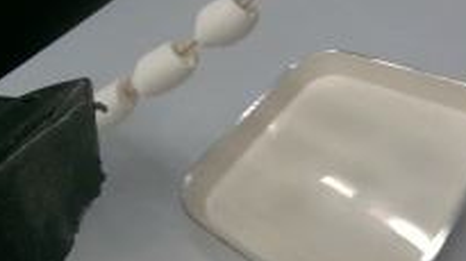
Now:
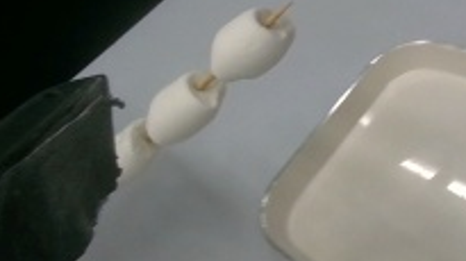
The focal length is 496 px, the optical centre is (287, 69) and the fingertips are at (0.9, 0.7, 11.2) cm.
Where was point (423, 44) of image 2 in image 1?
[336, 53]
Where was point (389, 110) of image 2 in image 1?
[302, 109]
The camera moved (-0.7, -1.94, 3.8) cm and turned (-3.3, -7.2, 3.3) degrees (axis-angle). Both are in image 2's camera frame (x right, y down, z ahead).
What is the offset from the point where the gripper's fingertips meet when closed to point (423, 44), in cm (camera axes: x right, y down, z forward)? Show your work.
Same point in image 1: (336, 53)
Lens distortion: small
Corrected for the turn = (336, 53) rotated by (3.3, 7.2, -3.3) degrees = (398, 19)
Shift in x = 398 - 423 = -25 px
Pixels from centre = 398 - 287 = 111 px
Depth = (focal length · move right - pixels from centre · move ahead) / shift = (496 · (-0.7) - 111 · 3.8) / (-25) = (-347.2 - 421.8) / (-25) = -769 / (-25) = 30.8 cm
Right of the camera = (x - centre x) · depth / focal length = (423 - 287) · 30.8 / 496 = 8.4 cm
Down from the camera = (y - centre y) · depth / focal length = (44 - 69) · 30.8 / 496 = -1.6 cm
From the fingertips = (right, down, depth) - fingertips = (8.4, -1.6, 30.8) - (0.9, 0.7, 11.2) = (7.5, -2.3, 19.6) cm
Between the fingers? no
